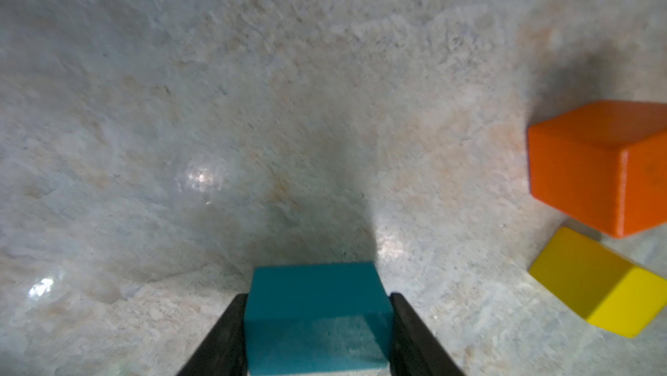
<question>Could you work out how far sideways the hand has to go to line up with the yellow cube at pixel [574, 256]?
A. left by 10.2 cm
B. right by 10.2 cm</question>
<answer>B</answer>
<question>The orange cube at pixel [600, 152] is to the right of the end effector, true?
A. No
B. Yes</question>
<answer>B</answer>
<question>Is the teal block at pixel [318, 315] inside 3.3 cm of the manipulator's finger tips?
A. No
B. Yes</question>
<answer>B</answer>
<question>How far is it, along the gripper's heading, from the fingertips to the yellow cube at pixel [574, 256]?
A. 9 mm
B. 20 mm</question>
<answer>A</answer>
